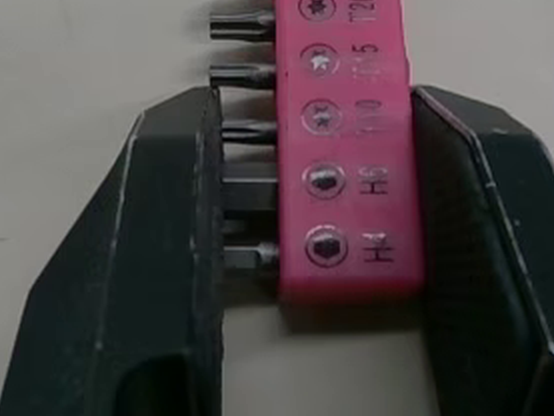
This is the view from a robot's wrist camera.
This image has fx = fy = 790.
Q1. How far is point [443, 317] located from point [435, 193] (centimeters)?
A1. Roughly 1.3 cm.

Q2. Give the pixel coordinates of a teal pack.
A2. I can't find the teal pack in this picture.

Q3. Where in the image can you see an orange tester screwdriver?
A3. No orange tester screwdriver in view, so I can't say.

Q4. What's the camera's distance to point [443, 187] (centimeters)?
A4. Roughly 8.2 cm.

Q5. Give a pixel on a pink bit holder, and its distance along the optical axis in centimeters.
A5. [347, 119], 9.2 cm

